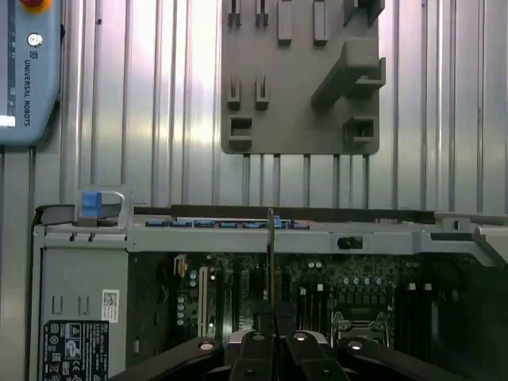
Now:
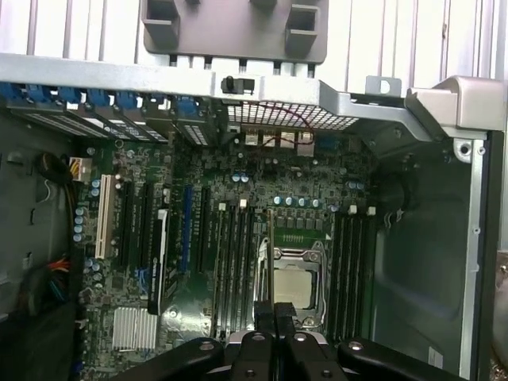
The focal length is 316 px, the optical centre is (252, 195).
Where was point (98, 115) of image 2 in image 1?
hidden
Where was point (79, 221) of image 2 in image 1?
[181, 308]
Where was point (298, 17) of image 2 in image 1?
[357, 124]
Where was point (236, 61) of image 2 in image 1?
[301, 155]
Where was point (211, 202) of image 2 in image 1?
[290, 284]
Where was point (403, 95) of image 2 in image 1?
[471, 231]
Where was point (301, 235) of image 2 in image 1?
[366, 307]
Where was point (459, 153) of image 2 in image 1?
out of view
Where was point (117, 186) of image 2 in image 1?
[212, 277]
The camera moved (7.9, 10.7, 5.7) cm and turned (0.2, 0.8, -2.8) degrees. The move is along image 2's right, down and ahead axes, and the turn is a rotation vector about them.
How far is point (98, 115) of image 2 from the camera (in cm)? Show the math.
Match in image 1: hidden, so can't triangulate
Depth by eye ≈ 23.7 cm
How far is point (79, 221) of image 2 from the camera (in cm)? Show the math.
Match in image 1: (181, 308)
Lens distortion: small
With the camera's turn undone = (181, 308) rotated by (-0.2, -0.8, 2.8) degrees = (171, 306)
Shift in x = 171 - 79 = 92 px
Pixels from centre = 171 - 252 = -81 px
Depth = (focal length · move right - pixels from centre · move ahead) / shift = (316 · 7.9 - (-81) · 5.7) / 92 = (2496.4 - (-461.7)) / 92 = 2958.1 / 92 = 32.2 cm
